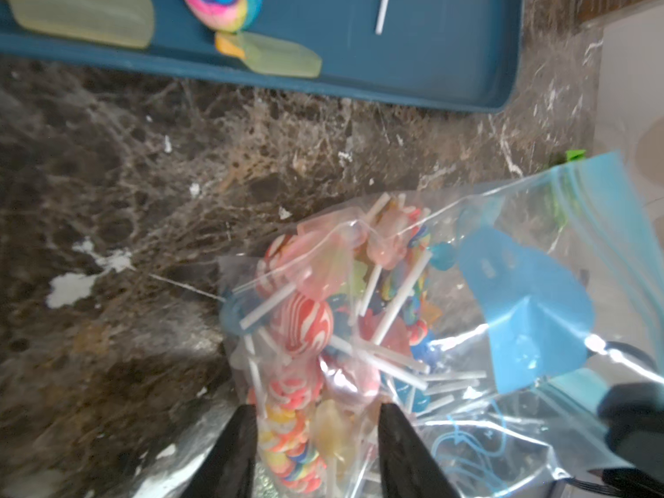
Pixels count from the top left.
Q: Estimate the distance that separates the spot at [125, 78] and the spot at [54, 186]. Report lengths in centimetres.
A: 3.1
Q: The spot at [356, 12] is it farther from camera than the spot at [125, 78]?
A: Yes
Q: Verify: the spot at [384, 89] has smaller depth from the camera than the spot at [181, 431].
A: No
Q: How far from the camera would you say the spot at [407, 483] is? Report lengths in centimetres.
A: 6.8
Q: how far away is the spot at [83, 390] from the camera in this shot
Report lengths in centimetres.
A: 7.5
Q: I'd like the distance from the camera to the spot at [54, 186]. Report lengths in centimetres.
A: 6.7
Q: Can you measure the spot at [181, 431] to the spot at [384, 89]? Report lengths in centimetres.
A: 15.0
